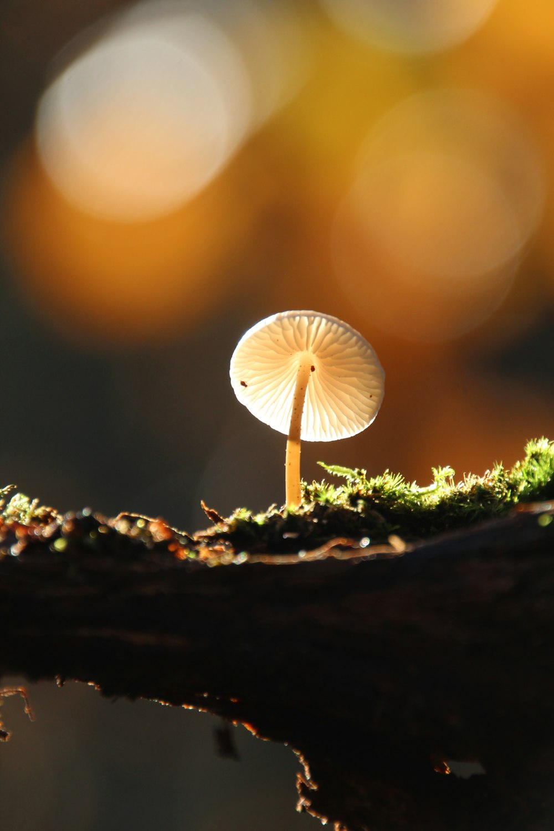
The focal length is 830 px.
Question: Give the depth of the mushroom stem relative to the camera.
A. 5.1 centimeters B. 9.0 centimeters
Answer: B. 9.0 centimeters

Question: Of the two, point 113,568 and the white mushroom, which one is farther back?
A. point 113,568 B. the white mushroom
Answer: B. the white mushroom

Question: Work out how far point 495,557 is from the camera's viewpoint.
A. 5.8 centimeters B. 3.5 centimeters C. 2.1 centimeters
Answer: A. 5.8 centimeters

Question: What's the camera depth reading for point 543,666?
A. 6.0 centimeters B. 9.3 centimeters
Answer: A. 6.0 centimeters

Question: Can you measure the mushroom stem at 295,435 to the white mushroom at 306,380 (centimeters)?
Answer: 0.7 centimeters

